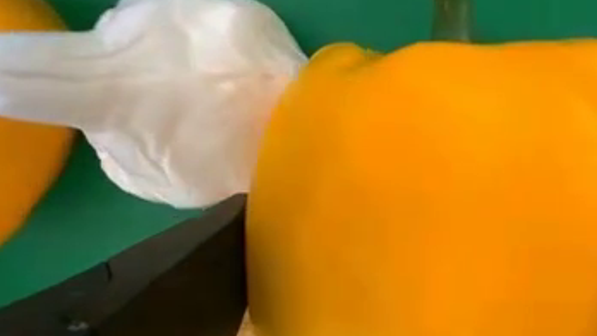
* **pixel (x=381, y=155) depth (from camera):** 80mm
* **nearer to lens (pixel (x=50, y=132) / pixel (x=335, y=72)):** pixel (x=335, y=72)
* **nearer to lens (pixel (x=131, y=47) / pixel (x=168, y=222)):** pixel (x=131, y=47)
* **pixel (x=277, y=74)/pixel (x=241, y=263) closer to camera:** pixel (x=241, y=263)
